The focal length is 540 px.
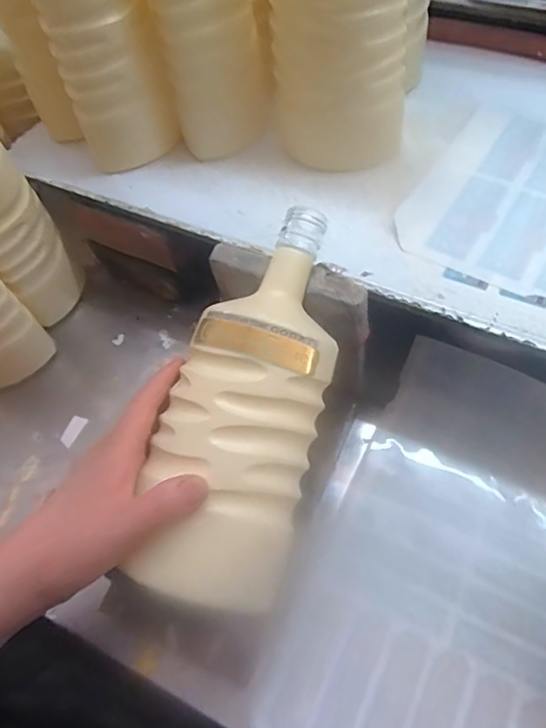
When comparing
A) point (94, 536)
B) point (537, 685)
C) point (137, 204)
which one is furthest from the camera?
point (137, 204)

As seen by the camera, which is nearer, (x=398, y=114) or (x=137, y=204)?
(x=398, y=114)

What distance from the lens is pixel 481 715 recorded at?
361 mm

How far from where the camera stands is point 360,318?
0.367 m

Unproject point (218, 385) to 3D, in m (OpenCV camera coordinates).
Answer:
(-0.032, 0.011, 0.334)

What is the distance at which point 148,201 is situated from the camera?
471mm

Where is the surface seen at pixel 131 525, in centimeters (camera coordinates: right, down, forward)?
(-7.6, 8.6, 30.9)

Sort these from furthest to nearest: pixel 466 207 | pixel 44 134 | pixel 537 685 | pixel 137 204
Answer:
1. pixel 44 134
2. pixel 137 204
3. pixel 466 207
4. pixel 537 685

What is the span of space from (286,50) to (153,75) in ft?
0.379

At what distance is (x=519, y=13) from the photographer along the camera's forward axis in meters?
0.547

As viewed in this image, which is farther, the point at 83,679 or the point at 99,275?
the point at 99,275

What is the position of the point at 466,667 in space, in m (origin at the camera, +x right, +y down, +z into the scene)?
(0.131, 0.202, 0.371)

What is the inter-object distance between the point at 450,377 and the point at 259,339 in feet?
0.712

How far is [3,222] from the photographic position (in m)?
0.460

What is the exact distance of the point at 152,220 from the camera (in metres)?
0.462

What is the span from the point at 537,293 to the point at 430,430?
15.4 cm

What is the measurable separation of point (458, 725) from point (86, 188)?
49.5 cm

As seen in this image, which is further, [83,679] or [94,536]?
[83,679]

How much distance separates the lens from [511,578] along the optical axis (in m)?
0.396

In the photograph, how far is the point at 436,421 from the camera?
470 millimetres

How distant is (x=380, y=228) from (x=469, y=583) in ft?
0.901

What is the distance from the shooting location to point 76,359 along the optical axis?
1.787 ft

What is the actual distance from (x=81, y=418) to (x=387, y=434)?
10.69 inches
